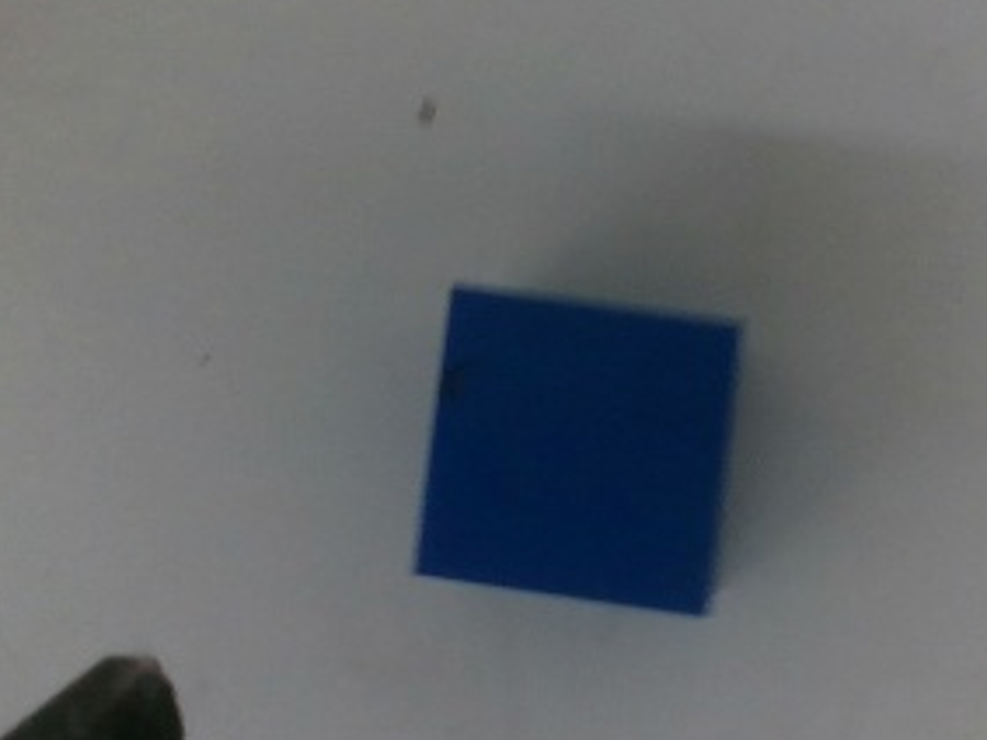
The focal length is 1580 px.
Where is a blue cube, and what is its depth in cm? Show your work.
Position in the image: (580, 455)
Opposite edges: (433, 431), (724, 469)
Apparent size = √((724 − 433)² + (469 − 431)²) = 293 px
Physical size ≈ 4.8 cm
Distance from the camera = focal length × physical size ÷ apparent size = 1580 × 4.8 ÷ 293 = 25.9 cm
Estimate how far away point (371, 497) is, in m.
0.315
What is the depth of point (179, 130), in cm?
32.5
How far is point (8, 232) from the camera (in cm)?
32.4
